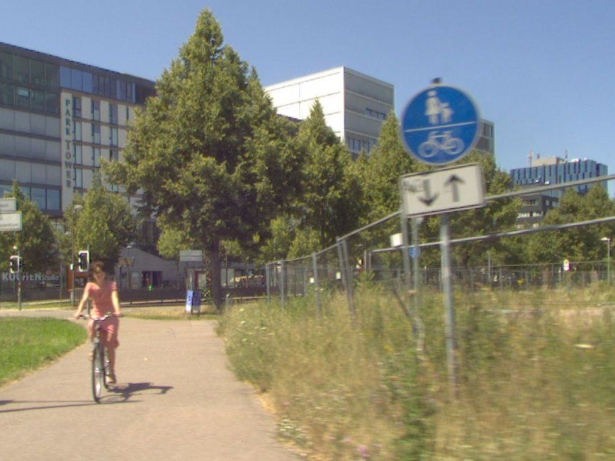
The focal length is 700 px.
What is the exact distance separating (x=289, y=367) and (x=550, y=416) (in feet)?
11.3

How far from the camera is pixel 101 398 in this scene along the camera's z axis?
8627 millimetres

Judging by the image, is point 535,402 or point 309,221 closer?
point 535,402

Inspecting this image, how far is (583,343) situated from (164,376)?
7.24 metres

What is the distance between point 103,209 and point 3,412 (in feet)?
214

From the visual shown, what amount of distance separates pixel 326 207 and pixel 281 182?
671 cm

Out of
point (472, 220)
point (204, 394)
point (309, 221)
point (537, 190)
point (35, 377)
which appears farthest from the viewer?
point (472, 220)

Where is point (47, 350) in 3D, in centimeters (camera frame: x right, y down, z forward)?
(-572, 254, 1458)

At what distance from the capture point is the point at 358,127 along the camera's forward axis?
5.96 m

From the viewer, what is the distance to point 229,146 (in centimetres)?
3543

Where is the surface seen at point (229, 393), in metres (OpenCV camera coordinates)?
(-1.00, 2.03, 8.89)

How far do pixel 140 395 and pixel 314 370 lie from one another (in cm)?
274

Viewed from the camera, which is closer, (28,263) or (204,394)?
(204,394)

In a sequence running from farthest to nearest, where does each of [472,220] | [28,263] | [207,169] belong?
[28,263] > [472,220] > [207,169]

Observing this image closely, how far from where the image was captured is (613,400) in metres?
4.77

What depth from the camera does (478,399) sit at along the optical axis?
475 centimetres

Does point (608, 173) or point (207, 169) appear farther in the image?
point (207, 169)

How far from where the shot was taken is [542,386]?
4782mm

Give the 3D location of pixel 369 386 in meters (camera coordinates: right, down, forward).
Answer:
(0.45, 1.13, 5.30)

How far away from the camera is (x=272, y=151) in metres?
31.7

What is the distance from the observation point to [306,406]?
6.16 meters

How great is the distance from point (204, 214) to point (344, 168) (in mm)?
13970

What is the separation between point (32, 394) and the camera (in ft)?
29.5
